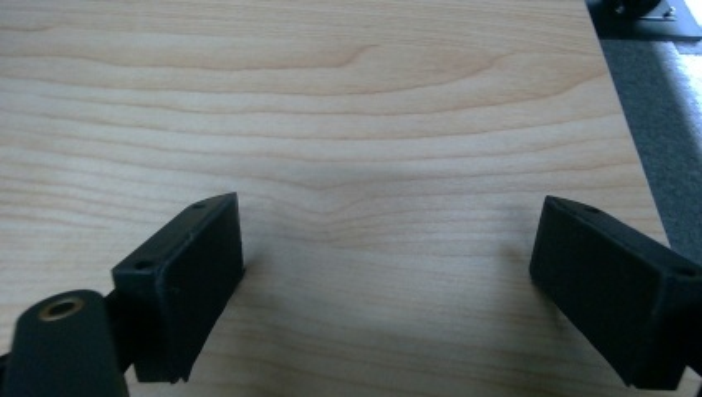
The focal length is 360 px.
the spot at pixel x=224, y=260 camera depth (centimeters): 8
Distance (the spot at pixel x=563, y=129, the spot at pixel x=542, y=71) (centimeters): 3
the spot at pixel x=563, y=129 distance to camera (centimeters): 12
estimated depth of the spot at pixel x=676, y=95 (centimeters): 95
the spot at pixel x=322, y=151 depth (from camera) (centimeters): 12
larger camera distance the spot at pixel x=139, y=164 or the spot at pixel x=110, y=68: spot at pixel x=110, y=68
